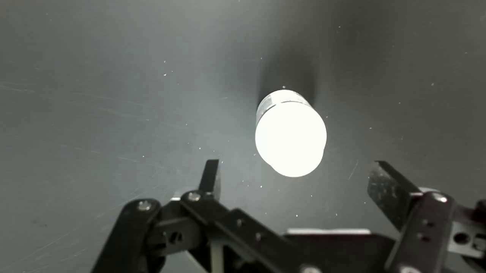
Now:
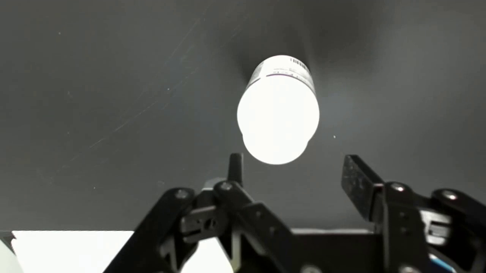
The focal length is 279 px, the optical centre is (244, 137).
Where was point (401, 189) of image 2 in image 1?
on the gripper
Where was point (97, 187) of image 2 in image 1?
out of view
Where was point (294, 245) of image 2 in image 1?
on the gripper
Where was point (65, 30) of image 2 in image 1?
out of view
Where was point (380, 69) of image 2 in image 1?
out of view
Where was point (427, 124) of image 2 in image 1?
out of view
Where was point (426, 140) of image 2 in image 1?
out of view
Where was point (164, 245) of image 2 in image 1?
on the gripper
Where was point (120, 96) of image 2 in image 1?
out of view
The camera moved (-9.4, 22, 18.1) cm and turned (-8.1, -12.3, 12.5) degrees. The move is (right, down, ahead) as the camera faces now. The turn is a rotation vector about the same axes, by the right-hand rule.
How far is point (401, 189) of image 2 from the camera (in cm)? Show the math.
Same point in image 1: it moves with the camera, so can't triangulate
Estimated depth ≈ 12.2 cm
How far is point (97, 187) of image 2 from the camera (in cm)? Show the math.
Same point in image 1: out of view, so can't triangulate
Estimated depth ≈ 35.2 cm
